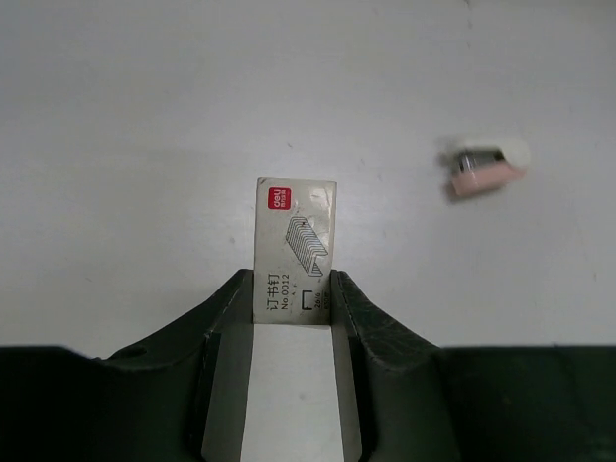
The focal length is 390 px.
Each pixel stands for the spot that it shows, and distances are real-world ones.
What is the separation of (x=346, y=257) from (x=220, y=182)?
10.5cm

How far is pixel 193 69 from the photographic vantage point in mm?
292

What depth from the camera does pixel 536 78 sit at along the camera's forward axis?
14.28 inches

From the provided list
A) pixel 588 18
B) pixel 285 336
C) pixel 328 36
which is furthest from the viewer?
pixel 588 18

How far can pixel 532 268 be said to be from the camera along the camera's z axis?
31.4cm

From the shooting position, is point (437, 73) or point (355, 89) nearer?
point (355, 89)

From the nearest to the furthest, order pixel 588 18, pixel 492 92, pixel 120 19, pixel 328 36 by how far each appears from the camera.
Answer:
pixel 120 19 → pixel 328 36 → pixel 492 92 → pixel 588 18

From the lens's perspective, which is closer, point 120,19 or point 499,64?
point 120,19

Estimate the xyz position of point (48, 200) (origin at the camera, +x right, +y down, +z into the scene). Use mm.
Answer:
(-169, -20, 250)

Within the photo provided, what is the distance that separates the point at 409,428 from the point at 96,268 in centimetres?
24.6

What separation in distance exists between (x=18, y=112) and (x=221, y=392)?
0.882 feet

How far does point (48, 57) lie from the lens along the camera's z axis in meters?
0.271

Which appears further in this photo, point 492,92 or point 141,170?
point 492,92

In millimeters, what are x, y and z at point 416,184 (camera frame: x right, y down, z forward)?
(86, -37, 309)

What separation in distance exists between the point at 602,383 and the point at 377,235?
26.2cm

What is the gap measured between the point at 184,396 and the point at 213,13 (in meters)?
0.318

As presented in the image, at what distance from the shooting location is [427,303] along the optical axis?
0.288 meters

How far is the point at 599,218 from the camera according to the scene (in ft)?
1.117

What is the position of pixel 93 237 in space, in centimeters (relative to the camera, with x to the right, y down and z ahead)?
(-13.9, 0.4, 25.1)

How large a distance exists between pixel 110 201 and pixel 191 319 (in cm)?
19.8

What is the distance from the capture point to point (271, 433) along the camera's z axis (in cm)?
24.6

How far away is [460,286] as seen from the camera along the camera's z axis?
11.69 inches

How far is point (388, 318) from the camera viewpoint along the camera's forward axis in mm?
92
